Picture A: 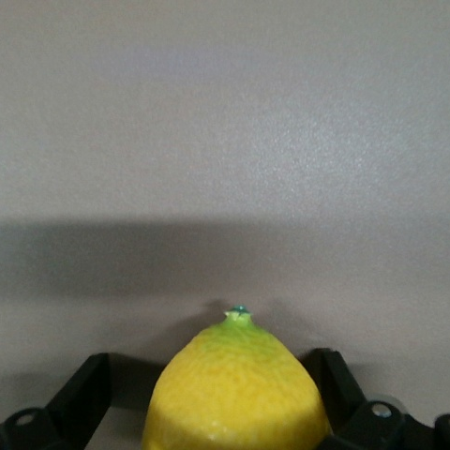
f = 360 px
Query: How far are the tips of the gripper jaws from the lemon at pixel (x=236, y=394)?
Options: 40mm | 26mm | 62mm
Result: 62mm
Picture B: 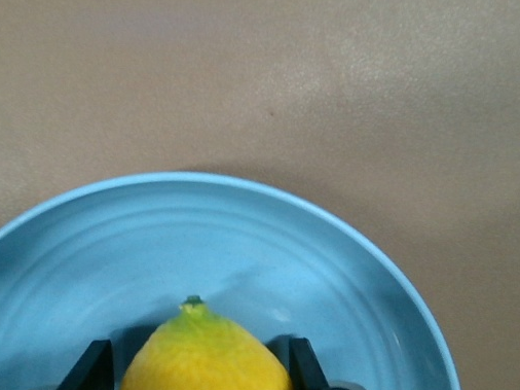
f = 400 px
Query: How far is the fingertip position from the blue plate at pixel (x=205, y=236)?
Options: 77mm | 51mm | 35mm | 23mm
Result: 51mm
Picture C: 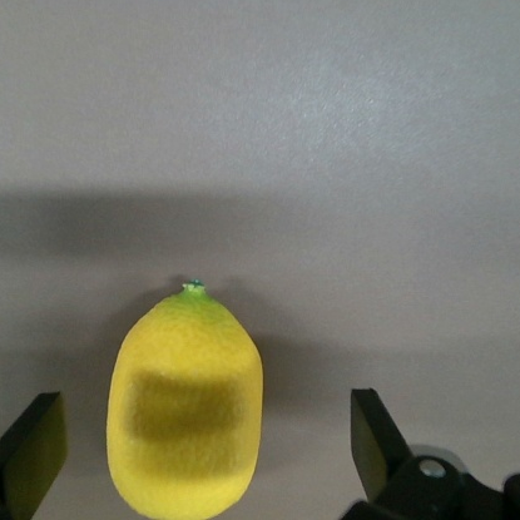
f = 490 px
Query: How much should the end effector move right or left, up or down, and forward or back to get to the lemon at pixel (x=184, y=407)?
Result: 8mm to the left, then 4mm down, then 1mm forward.
